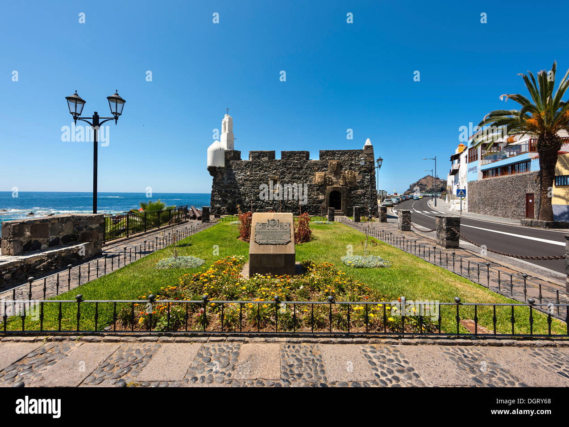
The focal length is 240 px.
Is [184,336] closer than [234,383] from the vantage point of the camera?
No

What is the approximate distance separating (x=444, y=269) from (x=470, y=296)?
2.19 m

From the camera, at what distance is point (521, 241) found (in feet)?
40.6

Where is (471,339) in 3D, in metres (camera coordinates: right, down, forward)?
(3.03, 2.04, 3.83)

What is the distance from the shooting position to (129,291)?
5466mm

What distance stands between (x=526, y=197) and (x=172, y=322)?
30595 mm

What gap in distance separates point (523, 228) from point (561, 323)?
57.5ft

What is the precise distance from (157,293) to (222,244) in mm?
5531

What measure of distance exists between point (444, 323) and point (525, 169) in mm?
28817

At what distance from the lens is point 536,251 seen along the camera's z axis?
1007 cm

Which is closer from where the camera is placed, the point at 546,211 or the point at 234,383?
the point at 234,383

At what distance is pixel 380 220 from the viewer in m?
20.3

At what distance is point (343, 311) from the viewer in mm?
4571

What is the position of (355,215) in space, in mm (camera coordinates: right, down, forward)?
(5810, 207, 19382)

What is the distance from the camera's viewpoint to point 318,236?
13218 mm

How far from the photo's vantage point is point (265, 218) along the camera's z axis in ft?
24.1

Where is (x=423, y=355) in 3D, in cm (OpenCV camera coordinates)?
(206, 210, 348)

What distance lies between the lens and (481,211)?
30397 mm

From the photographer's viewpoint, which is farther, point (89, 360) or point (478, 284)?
point (478, 284)

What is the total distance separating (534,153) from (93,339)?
3324cm

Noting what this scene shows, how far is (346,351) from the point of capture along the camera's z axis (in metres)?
3.57
